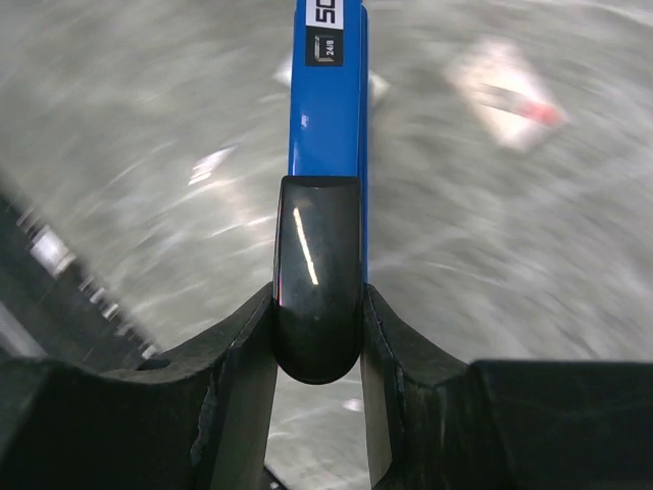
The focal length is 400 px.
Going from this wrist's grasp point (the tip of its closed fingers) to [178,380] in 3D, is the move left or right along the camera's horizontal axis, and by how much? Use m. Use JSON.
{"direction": "left", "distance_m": 0.018}

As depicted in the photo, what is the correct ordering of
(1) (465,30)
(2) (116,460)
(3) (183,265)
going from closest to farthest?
(2) (116,460), (1) (465,30), (3) (183,265)

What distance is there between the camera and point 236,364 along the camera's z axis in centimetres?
8.3

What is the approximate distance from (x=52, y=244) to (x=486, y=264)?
283 mm

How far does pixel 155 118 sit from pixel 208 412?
0.236m

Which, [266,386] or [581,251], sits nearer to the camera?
[266,386]

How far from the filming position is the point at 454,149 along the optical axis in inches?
9.31

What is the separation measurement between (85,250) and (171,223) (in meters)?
0.065

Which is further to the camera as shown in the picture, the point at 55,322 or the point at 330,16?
the point at 55,322

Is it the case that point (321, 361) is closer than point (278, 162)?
Yes

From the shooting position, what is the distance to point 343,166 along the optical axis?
0.433ft

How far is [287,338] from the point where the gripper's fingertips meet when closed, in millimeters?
30

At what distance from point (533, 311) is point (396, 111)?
5.69 inches

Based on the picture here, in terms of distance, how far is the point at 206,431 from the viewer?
0.216 feet

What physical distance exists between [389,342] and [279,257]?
0.049 m

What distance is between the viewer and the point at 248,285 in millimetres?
257

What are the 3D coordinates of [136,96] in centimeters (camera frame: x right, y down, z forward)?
(-12.7, -9.4, 25.5)

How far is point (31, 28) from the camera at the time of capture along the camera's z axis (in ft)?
0.852

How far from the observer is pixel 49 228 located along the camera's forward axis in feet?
0.883

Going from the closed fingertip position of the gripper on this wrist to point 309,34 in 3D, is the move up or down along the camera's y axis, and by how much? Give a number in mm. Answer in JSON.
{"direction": "up", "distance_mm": 90}

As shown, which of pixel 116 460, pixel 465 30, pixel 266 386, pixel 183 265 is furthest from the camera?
pixel 183 265

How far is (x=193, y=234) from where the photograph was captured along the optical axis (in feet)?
0.847

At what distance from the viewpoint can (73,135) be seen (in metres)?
0.262

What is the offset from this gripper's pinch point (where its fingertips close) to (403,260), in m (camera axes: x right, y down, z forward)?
(0.048, -0.008, 0.095)

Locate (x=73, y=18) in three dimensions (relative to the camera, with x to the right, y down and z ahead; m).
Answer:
(-0.167, -0.144, 0.256)

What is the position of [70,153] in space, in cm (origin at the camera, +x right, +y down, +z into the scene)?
(-17.4, -5.9, 26.4)

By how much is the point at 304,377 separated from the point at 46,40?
0.931 ft
